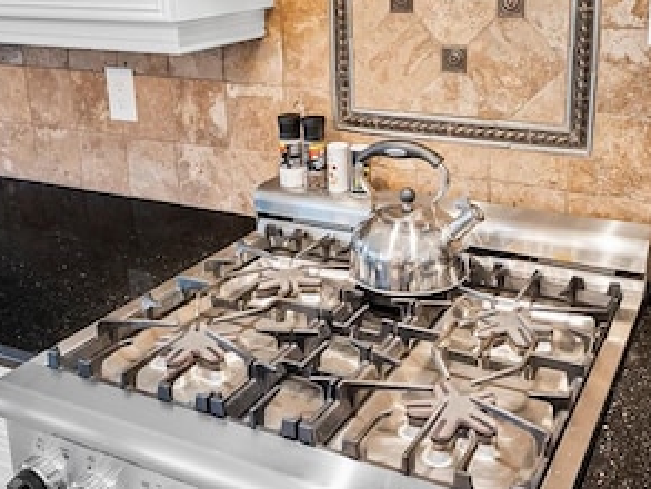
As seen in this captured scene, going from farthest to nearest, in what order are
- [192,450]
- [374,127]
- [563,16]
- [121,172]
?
[121,172], [374,127], [563,16], [192,450]

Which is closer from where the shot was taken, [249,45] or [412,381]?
[412,381]

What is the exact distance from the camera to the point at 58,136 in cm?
202

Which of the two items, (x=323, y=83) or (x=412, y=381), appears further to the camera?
(x=323, y=83)

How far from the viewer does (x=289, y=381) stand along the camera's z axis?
3.78ft

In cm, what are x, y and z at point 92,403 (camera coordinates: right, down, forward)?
(-31, 21, 115)

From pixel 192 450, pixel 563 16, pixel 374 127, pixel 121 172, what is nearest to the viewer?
pixel 192 450

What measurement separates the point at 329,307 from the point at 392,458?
1.17ft

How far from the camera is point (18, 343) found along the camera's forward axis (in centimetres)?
135

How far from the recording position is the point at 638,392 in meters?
1.12

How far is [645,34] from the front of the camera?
50.3 inches

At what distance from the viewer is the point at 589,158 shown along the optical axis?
1.40m

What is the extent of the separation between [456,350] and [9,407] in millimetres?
619

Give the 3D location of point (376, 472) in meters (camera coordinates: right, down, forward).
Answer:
(0.06, 0.25, 0.96)

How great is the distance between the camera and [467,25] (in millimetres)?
1433

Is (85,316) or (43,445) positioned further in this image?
(85,316)

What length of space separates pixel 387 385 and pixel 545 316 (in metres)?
0.31

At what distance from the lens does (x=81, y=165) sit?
2.02 m

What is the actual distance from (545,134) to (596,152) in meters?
0.09

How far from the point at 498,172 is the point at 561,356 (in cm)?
45

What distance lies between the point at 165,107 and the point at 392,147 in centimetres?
71

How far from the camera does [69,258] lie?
1664 millimetres

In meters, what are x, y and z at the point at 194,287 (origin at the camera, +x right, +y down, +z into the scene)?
(-0.22, 0.07, 1.45)
